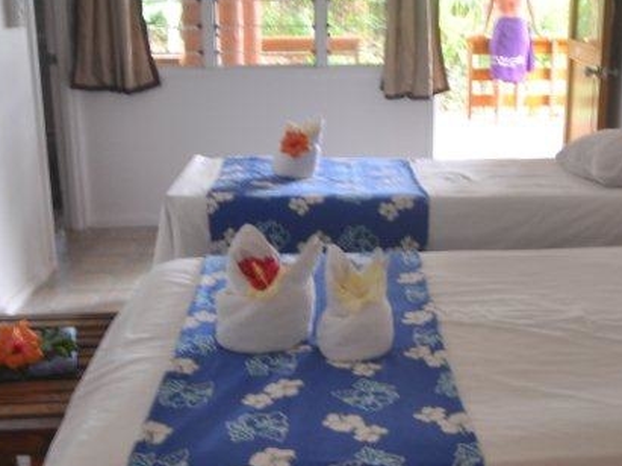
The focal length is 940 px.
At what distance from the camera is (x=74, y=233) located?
5299 millimetres

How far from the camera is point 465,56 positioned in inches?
365

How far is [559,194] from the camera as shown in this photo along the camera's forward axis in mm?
3369

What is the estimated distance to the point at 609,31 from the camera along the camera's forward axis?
437 centimetres

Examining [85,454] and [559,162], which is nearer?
[85,454]

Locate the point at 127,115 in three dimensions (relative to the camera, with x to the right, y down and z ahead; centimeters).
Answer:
(-101, -65, 533)

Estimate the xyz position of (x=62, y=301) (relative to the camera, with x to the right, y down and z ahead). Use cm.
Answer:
(-108, 30, 419)

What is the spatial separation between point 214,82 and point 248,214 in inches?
82.4

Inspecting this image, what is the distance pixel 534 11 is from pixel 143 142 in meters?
4.65

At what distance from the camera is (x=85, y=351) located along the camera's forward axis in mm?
2466

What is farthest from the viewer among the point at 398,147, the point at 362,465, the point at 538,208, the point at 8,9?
the point at 398,147

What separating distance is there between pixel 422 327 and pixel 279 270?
1.24 ft

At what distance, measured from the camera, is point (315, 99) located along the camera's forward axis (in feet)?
17.5

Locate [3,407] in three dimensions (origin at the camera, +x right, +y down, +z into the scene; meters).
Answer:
(-0.68, 0.39, 2.13)

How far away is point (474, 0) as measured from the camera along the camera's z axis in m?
9.18

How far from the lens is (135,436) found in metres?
1.78

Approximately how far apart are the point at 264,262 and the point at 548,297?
779 millimetres

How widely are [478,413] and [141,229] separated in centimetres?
377

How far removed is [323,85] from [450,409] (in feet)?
12.1

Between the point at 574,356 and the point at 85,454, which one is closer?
the point at 85,454

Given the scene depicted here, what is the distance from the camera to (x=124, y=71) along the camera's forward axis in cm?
517

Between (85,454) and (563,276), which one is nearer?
(85,454)

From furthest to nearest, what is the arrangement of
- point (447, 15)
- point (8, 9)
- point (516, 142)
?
point (447, 15) > point (516, 142) > point (8, 9)
